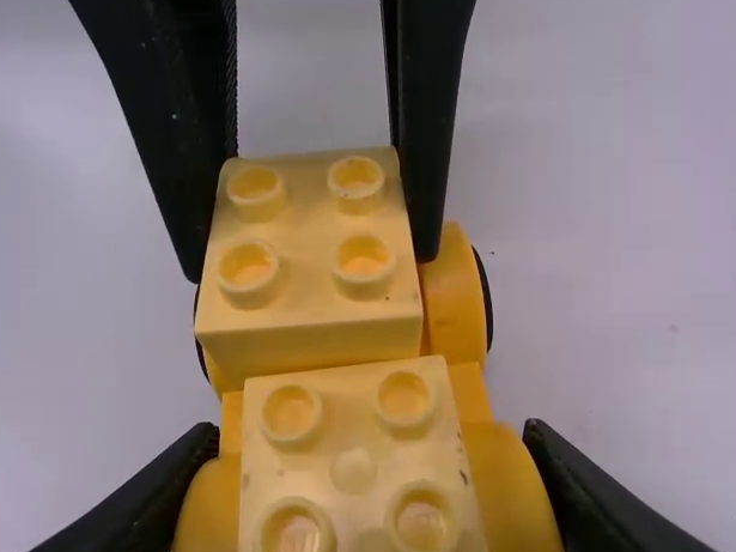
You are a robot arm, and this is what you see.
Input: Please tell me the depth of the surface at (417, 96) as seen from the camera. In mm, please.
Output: Somewhere near 69 mm.
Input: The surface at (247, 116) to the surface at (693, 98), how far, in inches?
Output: Straight line: 6.5 in.
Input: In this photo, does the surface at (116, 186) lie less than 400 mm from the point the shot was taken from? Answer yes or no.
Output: Yes
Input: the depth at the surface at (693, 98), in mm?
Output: Estimated at 171 mm.
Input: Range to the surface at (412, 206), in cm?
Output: Roughly 7.6 cm from the viewpoint.
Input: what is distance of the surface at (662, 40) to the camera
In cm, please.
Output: The depth is 19.6 cm.
